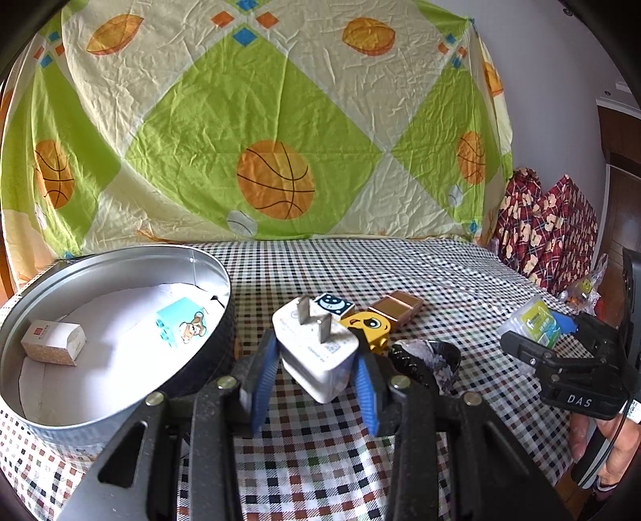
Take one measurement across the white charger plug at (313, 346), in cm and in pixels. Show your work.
True size ≈ 4.5 cm
Edges: (277, 310), (348, 381)
Size in the image = √((348 - 277)² + (381 - 310)²) = 100 px
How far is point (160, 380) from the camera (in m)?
0.16
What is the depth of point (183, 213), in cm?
43.2
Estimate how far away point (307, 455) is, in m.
0.13
